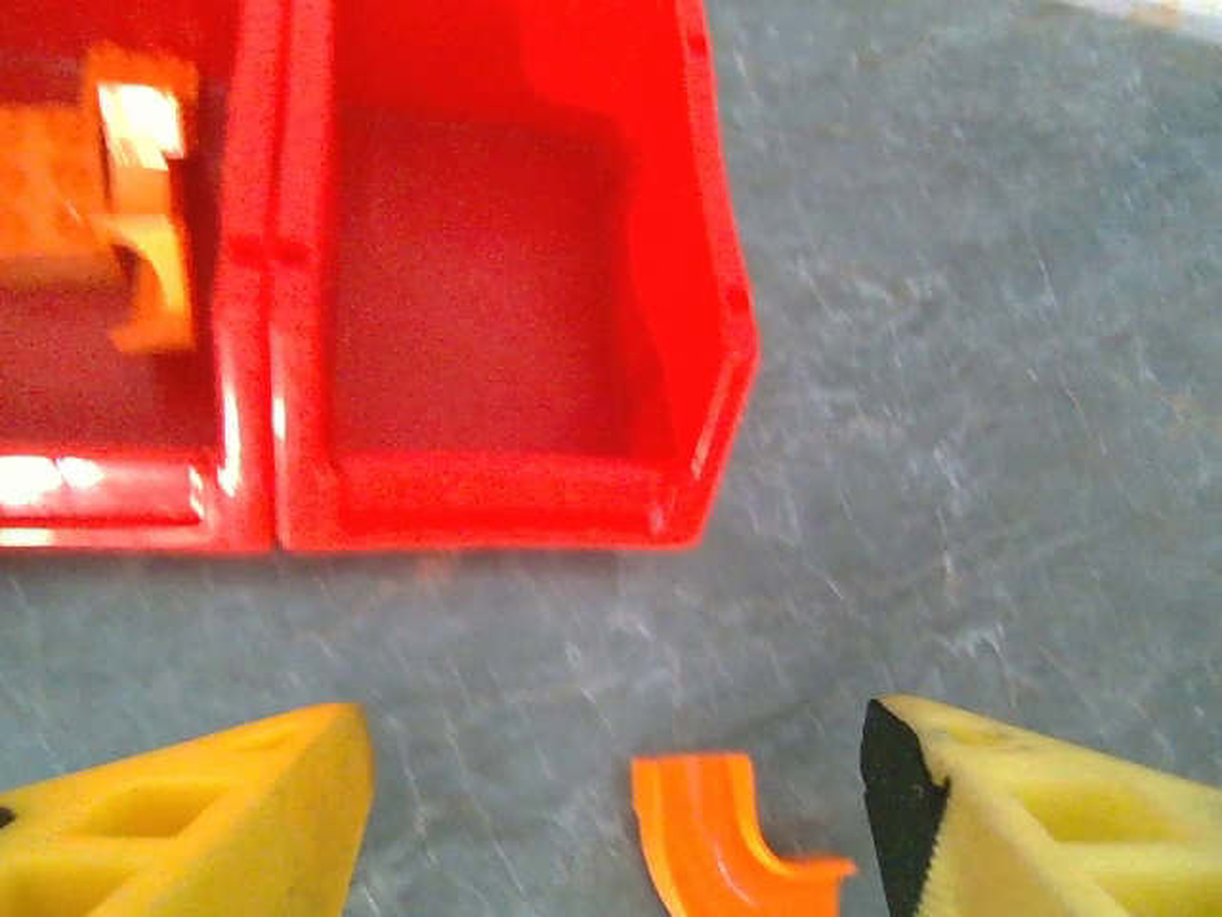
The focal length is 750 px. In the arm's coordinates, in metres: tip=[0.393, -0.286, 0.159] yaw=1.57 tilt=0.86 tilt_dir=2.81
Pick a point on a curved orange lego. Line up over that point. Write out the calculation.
Curved orange lego: pixel (711, 860)
Spot straight below the gripper: (446, 738)
Offset right in the image ~ 0.077 m
Offset up in the image ~ -0.034 m
Image right, in the arm's axes = (cos(yaw), sin(yaw)) = (cos(1.57), sin(1.57)) = (0.001, 1.000)
Image up, in the arm's axes = (-sin(yaw), cos(yaw)) = (-1.000, 0.001)
Move = offset right * image right + offset up * image up = 0.077 * (0.001, 1.000) + (-0.034) * (-1.000, 0.001) = (0.034, 0.077) m
New position = tip + move = (0.393, -0.286) + (0.034, 0.077) = (0.427, -0.209) m
Distance to move = sqrt(0.034**2 + 0.077**2) = 0.084 m
Lined up before the move (within 0.02 m)? 0.084 >= 0.02, so no
